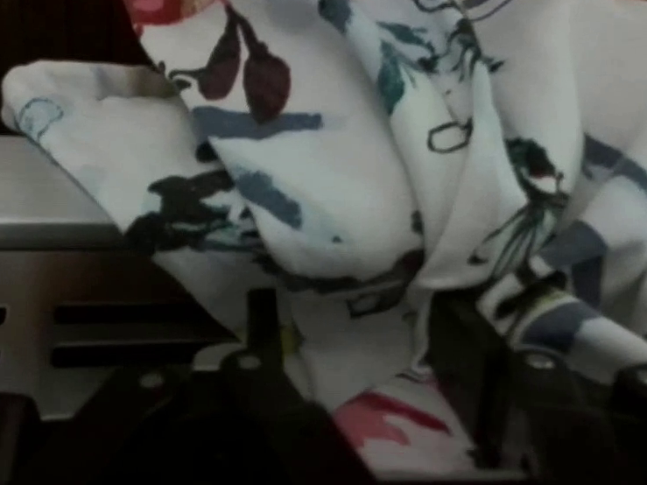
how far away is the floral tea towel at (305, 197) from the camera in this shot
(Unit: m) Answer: roughly 0.155 metres
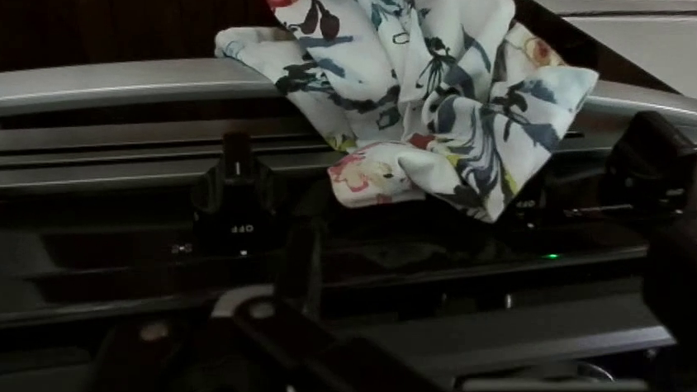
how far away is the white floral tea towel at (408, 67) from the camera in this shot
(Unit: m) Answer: roughly 0.357 metres
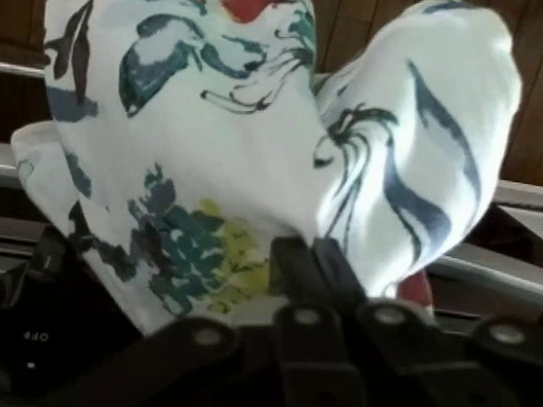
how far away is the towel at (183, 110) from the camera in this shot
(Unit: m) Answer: roughly 0.169 metres
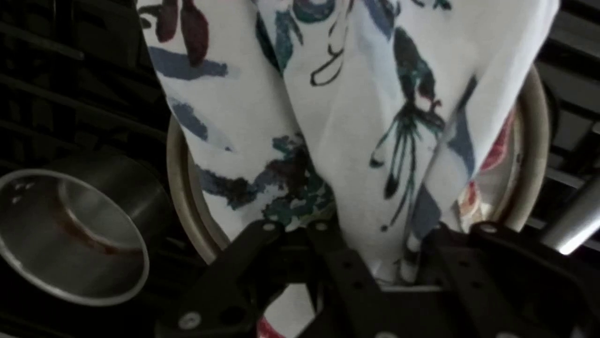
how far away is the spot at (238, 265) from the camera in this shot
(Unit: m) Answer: roughly 0.103 metres
